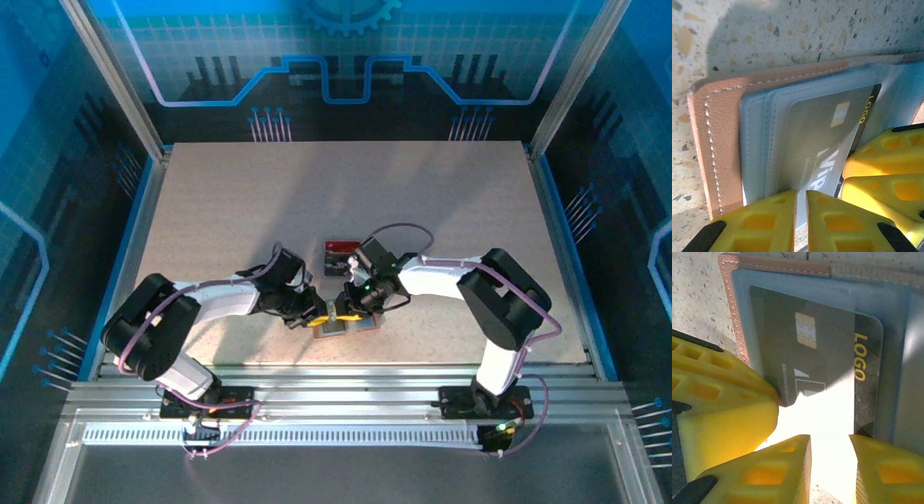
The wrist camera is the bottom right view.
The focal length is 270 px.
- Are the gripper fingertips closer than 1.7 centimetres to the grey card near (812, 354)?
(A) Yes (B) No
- (B) No
